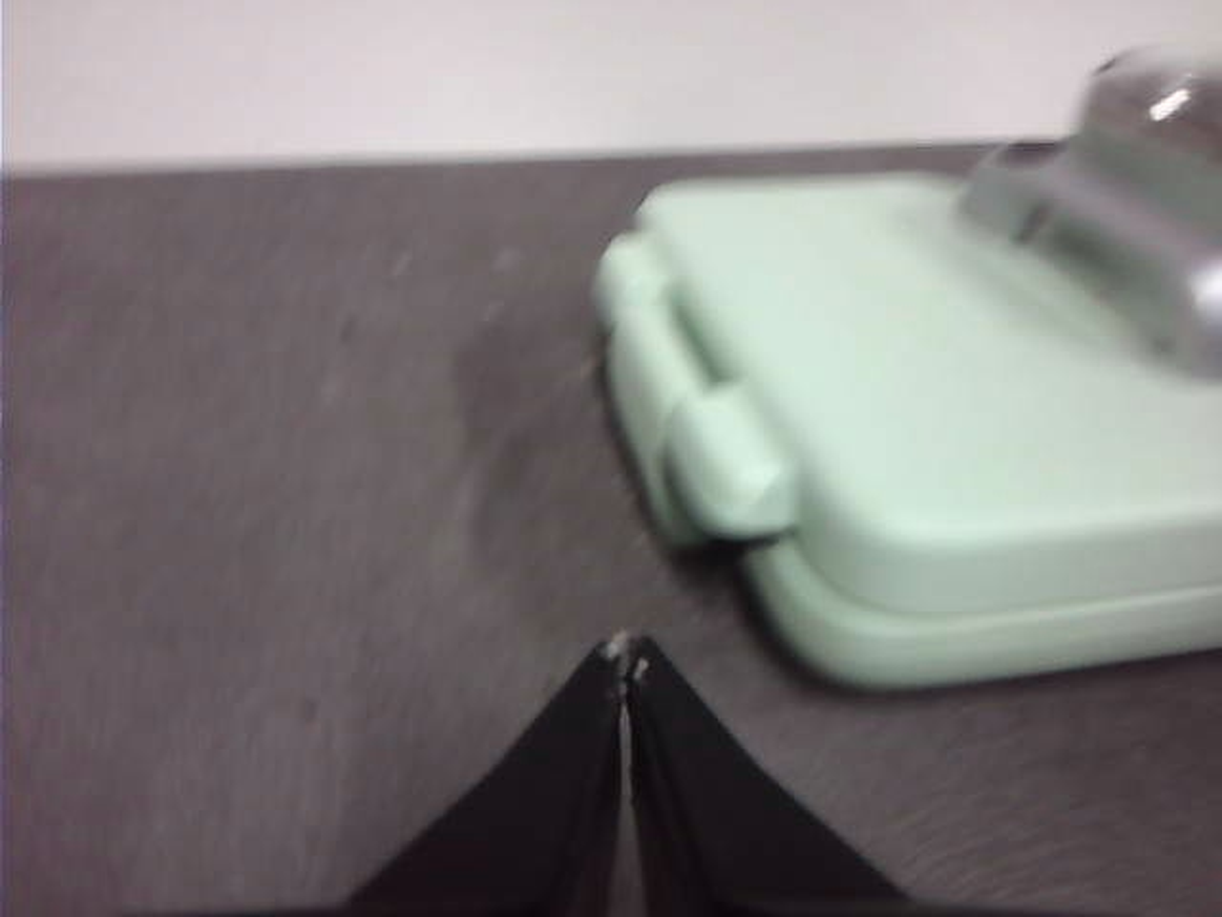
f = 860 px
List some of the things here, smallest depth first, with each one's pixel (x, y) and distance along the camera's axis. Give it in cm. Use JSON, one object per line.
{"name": "light green plastic case", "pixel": [936, 442], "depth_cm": 25.0}
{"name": "gray metallic object", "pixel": [1131, 203], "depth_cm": 30.4}

